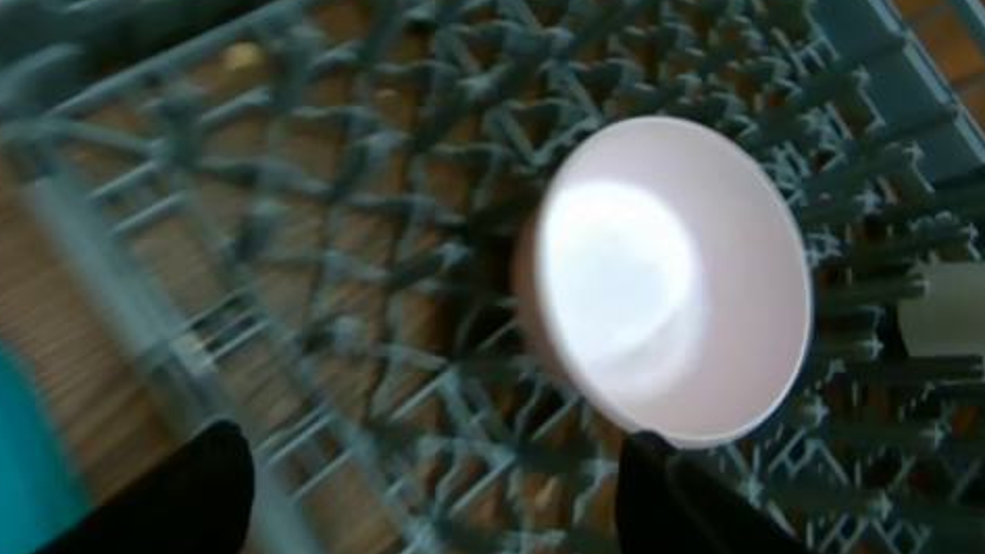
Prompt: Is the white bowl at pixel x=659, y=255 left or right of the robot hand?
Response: Right

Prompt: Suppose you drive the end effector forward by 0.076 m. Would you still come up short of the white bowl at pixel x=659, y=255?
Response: Yes

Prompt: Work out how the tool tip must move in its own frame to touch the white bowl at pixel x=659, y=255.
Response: 0.085 m to the right, 0.056 m down, 0.156 m forward

